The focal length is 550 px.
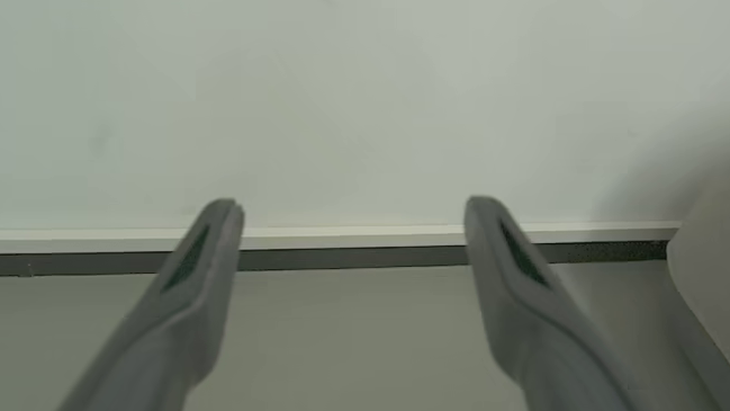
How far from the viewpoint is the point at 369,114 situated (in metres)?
0.572

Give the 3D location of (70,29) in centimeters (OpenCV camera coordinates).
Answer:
(-26.0, -15.5, 46.0)

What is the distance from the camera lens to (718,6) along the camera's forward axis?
555mm

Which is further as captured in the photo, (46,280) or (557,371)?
(46,280)

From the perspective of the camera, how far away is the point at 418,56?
53.8 centimetres

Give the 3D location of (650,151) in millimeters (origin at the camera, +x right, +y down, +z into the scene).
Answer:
(349, -67, 677)

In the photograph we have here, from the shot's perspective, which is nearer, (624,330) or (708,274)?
(708,274)

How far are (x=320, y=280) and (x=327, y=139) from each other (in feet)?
0.671

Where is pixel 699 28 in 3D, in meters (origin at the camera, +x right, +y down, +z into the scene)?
(0.349, -0.185, 0.569)

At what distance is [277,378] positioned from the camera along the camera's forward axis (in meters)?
0.595

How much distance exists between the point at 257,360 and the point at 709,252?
0.490m

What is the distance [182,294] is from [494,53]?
1.704ft

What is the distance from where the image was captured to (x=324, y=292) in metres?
0.690

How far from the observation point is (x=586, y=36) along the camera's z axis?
554 millimetres

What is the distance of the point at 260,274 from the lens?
69.6cm

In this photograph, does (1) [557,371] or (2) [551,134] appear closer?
(1) [557,371]

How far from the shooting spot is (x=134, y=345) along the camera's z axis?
74 millimetres

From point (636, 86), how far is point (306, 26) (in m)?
0.371

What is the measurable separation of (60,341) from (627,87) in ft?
2.230

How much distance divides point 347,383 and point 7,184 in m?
0.418

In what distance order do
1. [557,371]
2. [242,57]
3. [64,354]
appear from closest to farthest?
[557,371] < [242,57] < [64,354]

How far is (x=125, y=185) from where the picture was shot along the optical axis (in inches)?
22.85

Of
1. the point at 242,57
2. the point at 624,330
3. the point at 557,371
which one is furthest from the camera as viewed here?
the point at 624,330
